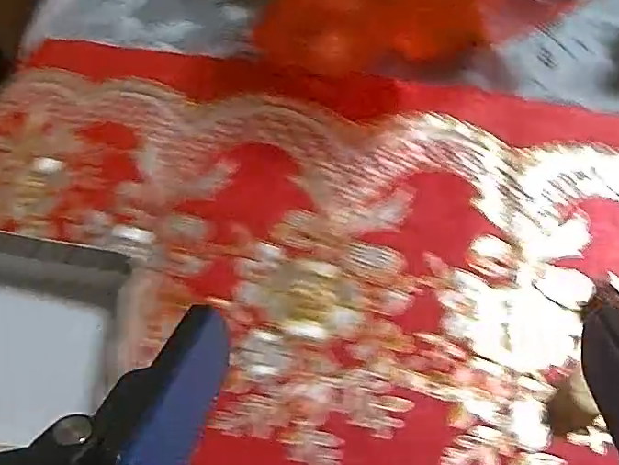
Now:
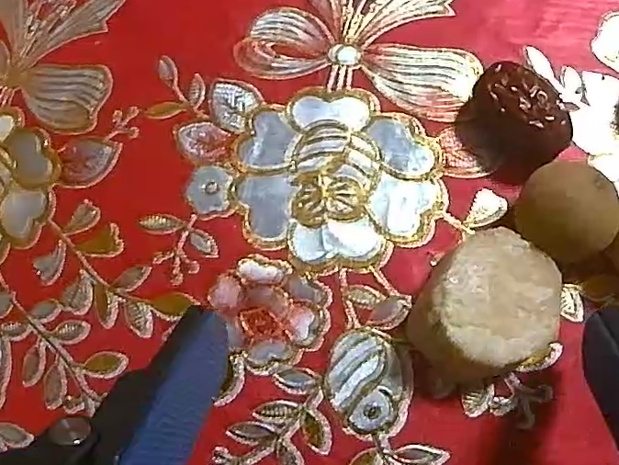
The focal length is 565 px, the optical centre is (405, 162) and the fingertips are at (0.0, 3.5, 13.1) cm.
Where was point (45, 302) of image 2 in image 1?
[356, 368]
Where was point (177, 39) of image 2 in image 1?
[436, 243]
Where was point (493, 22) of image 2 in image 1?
[597, 259]
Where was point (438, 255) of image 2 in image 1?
[568, 371]
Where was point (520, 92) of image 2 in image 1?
[609, 297]
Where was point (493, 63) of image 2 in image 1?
[597, 282]
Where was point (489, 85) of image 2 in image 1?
[595, 293]
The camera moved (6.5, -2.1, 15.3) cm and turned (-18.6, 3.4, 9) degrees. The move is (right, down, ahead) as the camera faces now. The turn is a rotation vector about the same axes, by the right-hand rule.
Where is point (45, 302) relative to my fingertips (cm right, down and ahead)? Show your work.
In image 1: (356, 368)
Lens distortion: too large to triangulate
Estimated depth ≈ 12.4 cm
Right of the camera ≈ -9.5 cm
Down from the camera ≈ 3.7 cm
Offset = (right, down, depth) - fingertips = (-9.5, 3.7, 12.4) - (0.0, 3.5, 13.1) = (-9.5, 0.2, -0.7) cm
Would the fingertips close on that exact spot? no
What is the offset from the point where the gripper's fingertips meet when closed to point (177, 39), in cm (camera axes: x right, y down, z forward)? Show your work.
In image 1: (436, 243)
Lens distortion: too large to triangulate
Estimated depth ≈ 15.4 cm
Right of the camera ≈ -6.7 cm
Down from the camera ≈ -3.6 cm
Offset = (right, down, depth) - fingertips = (-6.7, -3.6, 15.4) - (0.0, 3.5, 13.1) = (-6.7, -7.1, 2.3) cm
Would the fingertips close on that exact spot? no
